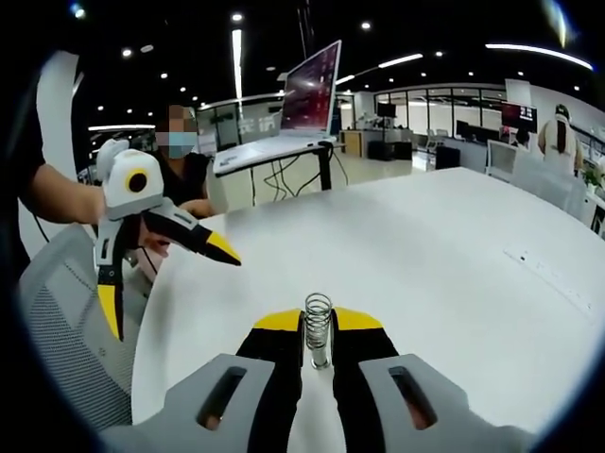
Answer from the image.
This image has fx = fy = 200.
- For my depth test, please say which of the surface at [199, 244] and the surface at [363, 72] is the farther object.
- The surface at [363, 72]
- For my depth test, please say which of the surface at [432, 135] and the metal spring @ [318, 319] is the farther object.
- The surface at [432, 135]
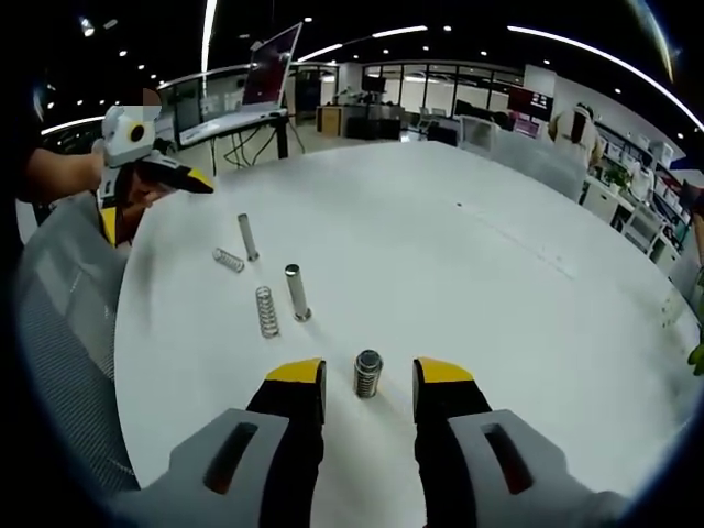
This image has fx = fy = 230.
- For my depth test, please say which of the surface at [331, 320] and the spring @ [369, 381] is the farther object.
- The surface at [331, 320]
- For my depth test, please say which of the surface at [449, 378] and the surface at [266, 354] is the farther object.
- The surface at [266, 354]
